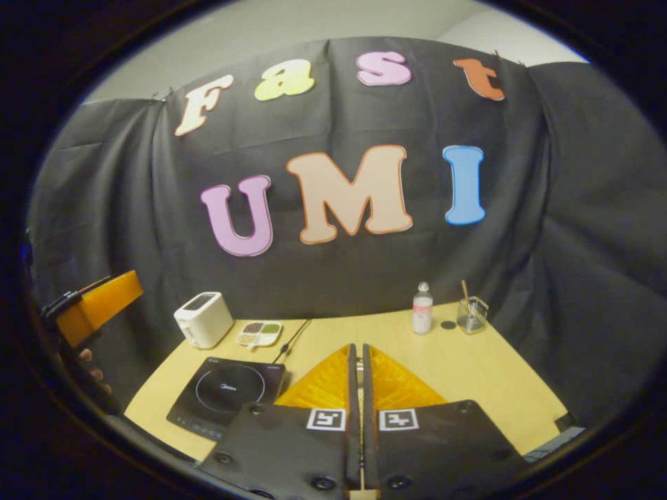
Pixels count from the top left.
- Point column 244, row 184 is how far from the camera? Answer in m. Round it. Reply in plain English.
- Maybe 0.66 meters.
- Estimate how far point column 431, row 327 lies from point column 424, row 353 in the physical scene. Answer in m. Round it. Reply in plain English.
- Close to 0.15 meters.
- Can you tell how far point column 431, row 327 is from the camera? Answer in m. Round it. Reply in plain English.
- The camera is 0.65 meters from point column 431, row 327.
